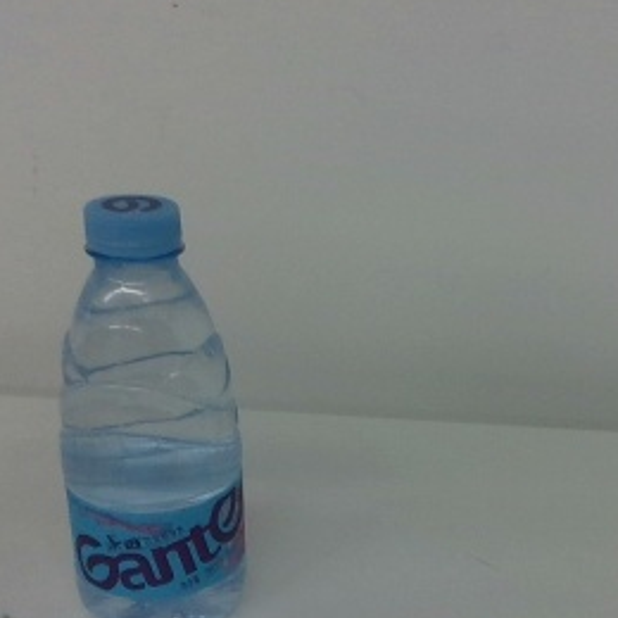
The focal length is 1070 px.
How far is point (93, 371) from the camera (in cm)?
38.7
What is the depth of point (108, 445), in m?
0.394
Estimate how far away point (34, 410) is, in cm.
60.2
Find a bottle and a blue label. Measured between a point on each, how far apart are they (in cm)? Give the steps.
Bottle: pixel (146, 400), depth ≈ 38.8 cm
Blue label: pixel (153, 555), depth ≈ 40.8 cm
Difference across the image ≈ 5.8 cm
Depth difference = 40.8 - 38.8 = 2.0 cm
Straight-line distance = sqrt(difference across the image^2 + depth difference^2) = sqrt(5.8^2 + 2.0^2) = 6.1 cm
